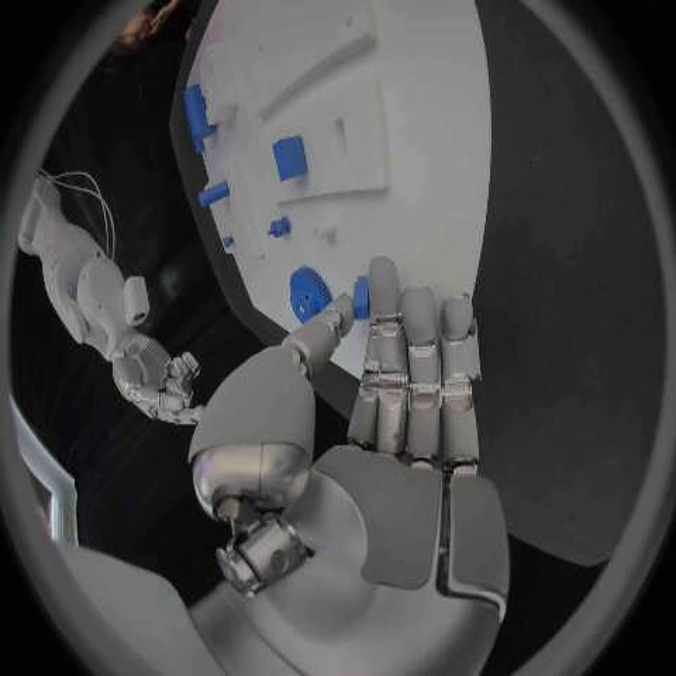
distance camera to the surface at (441, 178):
75 mm.
camera depth of the small blue peg near (359, 297):
127 mm.
the board near (410, 157) observed depth:
78 mm.
